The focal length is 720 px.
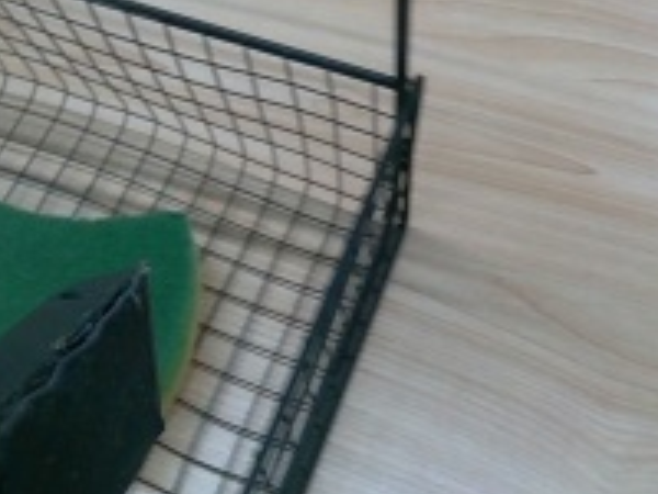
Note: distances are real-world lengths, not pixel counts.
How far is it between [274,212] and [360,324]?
0.06 m

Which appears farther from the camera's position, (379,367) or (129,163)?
(129,163)

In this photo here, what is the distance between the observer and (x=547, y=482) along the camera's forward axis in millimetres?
207

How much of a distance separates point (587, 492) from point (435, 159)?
0.13m

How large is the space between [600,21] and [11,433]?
30.4 centimetres

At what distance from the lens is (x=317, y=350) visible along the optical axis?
17.3 cm

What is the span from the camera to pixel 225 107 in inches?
10.41

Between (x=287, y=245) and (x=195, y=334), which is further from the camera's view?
(x=287, y=245)

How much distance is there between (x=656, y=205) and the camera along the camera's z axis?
254 mm

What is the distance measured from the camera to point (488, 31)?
30.3 centimetres

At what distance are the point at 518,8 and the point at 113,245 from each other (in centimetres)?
20.1

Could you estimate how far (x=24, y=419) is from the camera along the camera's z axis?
0.07m

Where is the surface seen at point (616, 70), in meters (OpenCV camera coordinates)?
(0.120, -0.073, 0.289)

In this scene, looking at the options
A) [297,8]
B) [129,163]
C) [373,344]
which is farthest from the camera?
[297,8]

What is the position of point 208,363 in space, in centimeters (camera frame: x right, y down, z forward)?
(-3.7, 3.7, 23.0)

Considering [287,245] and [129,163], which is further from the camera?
[129,163]

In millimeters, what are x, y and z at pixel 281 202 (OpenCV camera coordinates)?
(-16, -16, 262)

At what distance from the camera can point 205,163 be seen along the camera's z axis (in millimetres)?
273

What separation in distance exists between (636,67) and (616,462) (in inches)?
6.60

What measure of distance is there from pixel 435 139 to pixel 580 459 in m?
0.13

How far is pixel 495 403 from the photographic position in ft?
0.72

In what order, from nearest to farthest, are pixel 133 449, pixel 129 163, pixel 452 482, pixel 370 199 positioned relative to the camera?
1. pixel 133 449
2. pixel 370 199
3. pixel 452 482
4. pixel 129 163

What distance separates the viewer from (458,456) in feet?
0.70
